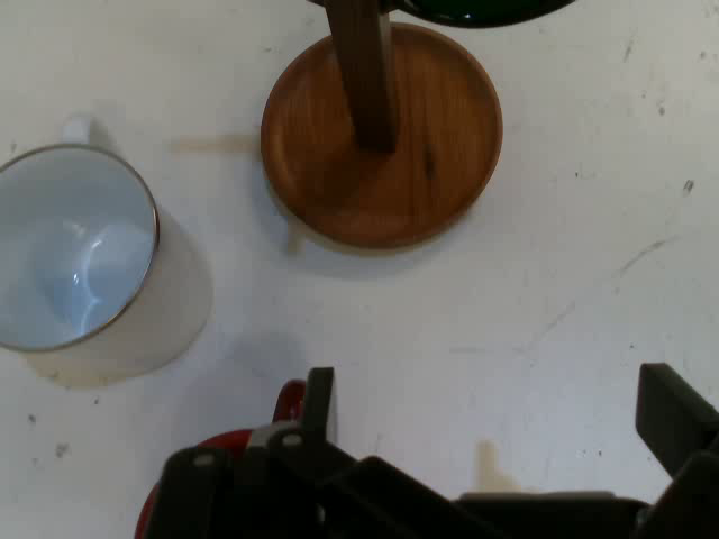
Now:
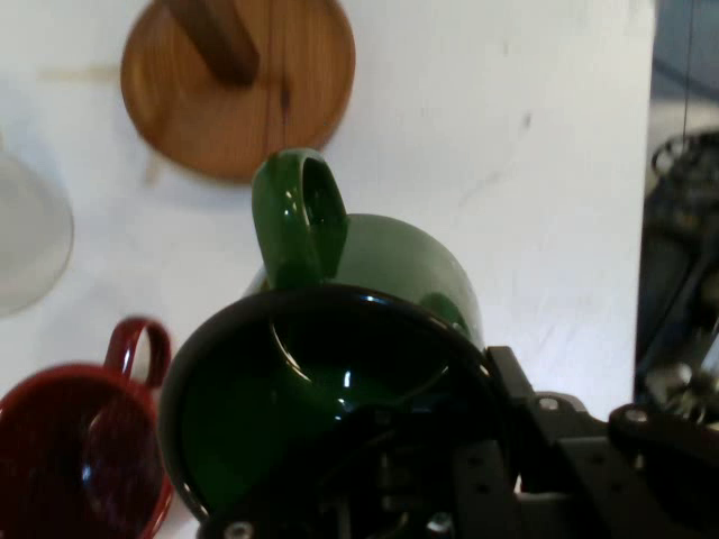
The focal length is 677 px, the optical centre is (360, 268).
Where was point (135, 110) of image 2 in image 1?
[276, 177]
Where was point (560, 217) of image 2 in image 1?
out of view
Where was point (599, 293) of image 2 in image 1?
out of view
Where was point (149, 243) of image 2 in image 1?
[292, 311]
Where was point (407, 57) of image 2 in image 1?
[553, 121]
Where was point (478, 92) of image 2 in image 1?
[632, 155]
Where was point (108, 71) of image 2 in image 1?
[244, 139]
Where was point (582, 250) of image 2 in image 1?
out of view
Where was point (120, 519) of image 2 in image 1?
out of view
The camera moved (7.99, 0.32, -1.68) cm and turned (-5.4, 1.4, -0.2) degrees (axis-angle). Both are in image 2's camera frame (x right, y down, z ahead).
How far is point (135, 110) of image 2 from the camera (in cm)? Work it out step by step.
Match in image 1: (276, 177)
Lens distortion: small
Without the rotation = (276, 177) rotated by (5.4, -1.4, 0.2) degrees = (258, 110)
Disparity in x = 258 - 135 = 123 px
Pixels from centre = 258 - 360 = -102 px
Depth = (focal length * move right - pixels from centre * move ahead) / disparity = (677 * 7.99 - (-102) * (-1.68)) / 123 = (5409.23 - 171.36) / 123 = 5237.87 / 123 = 42.6 cm
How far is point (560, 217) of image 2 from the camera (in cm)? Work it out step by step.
Match in image 1: out of view, so can't triangulate
Depth: about 39.7 cm
